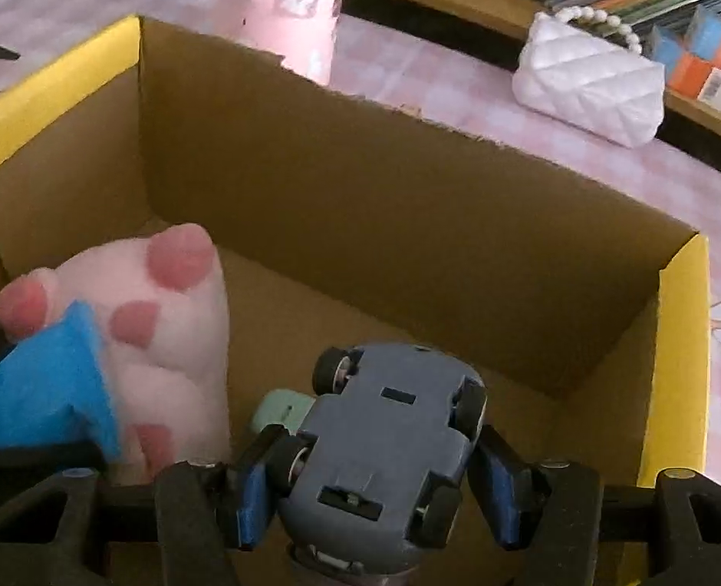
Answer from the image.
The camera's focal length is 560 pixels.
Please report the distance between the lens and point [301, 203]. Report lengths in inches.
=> About 9.4 inches
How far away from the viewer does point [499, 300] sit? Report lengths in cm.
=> About 22.9 centimetres
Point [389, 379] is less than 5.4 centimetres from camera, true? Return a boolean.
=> False
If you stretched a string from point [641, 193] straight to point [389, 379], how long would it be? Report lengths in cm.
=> About 34.6 centimetres
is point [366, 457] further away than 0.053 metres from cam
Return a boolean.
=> True
